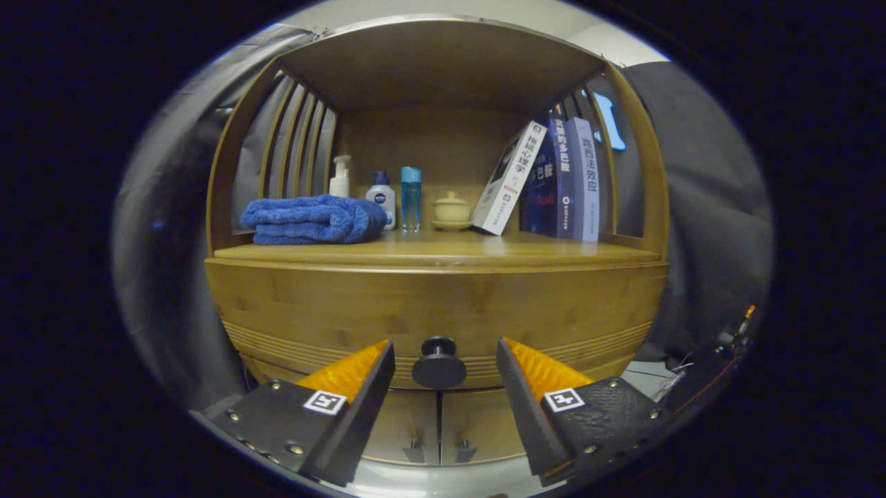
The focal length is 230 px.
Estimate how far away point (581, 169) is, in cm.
29.5
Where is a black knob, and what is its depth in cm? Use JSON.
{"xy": [438, 363], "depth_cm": 12.5}
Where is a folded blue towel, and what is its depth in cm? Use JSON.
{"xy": [311, 220], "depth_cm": 21.1}
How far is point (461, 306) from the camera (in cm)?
16.3
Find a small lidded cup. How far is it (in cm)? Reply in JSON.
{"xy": [451, 207], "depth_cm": 39.4}
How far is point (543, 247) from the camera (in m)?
0.22
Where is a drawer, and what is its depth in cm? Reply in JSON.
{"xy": [436, 310], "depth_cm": 16.2}
